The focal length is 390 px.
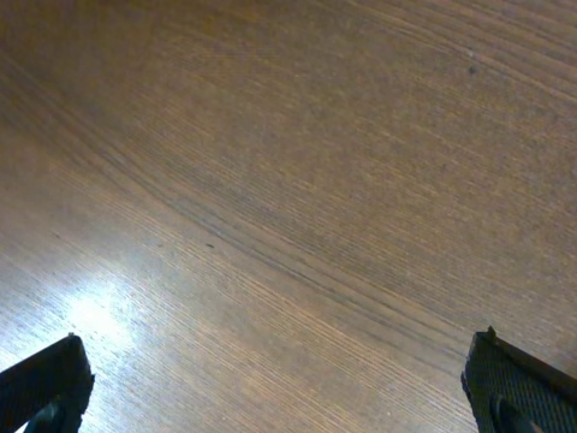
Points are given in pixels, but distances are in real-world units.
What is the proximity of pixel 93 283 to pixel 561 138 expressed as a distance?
32.4 centimetres

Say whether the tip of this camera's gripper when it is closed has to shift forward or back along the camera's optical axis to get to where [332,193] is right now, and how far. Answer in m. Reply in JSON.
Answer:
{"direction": "forward", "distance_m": 0.152}

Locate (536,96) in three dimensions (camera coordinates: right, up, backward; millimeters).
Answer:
(137, 66, -216)

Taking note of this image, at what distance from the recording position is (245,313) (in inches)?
10.39

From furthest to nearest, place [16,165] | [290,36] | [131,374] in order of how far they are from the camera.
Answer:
[16,165]
[131,374]
[290,36]

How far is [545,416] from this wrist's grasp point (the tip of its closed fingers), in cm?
5.5

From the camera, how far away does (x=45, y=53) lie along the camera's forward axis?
0.301 meters

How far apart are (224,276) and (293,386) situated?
0.284 ft

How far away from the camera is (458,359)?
23.0 cm

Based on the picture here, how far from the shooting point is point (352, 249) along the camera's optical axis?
0.244 m

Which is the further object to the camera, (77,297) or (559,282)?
(77,297)

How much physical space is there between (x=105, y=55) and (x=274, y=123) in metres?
0.144

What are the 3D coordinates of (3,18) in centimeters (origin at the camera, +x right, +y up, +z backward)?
(-23.3, 16.1, -31.1)

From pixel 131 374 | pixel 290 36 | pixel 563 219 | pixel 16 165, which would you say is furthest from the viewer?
pixel 16 165

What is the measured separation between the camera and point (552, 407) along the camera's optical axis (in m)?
0.067

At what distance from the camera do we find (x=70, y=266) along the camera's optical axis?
300 mm

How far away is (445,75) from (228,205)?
156mm

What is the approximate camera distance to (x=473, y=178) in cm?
22.6

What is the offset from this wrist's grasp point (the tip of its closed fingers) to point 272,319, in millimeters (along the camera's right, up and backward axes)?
(-8, -34, -164)

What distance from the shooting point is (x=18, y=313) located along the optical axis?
0.315 metres

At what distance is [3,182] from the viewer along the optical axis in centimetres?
31.6

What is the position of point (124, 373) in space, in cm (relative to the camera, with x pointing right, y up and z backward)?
(-12.4, -11.9, -29.1)

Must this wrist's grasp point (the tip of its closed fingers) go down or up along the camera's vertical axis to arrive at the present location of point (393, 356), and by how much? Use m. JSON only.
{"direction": "down", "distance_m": 0.052}

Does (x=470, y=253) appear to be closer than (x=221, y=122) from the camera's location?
Yes

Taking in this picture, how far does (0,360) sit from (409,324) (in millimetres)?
333

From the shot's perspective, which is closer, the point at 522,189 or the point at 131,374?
the point at 522,189

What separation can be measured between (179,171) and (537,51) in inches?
9.05
